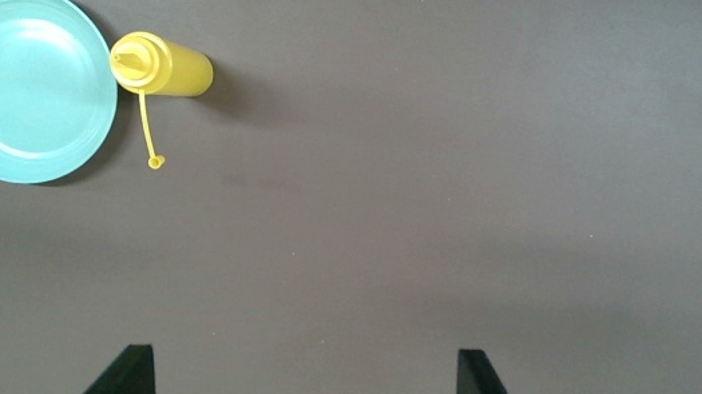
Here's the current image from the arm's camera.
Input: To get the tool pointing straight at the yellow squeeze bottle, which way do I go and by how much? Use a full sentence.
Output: Centering the claw on the yellow squeeze bottle means moving it 13.2 centimeters left and 11.4 centimeters up.
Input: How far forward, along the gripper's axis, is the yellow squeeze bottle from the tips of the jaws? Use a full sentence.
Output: Measured along the approach axis, the fingertips are short of the yellow squeeze bottle by 23.6 centimeters.
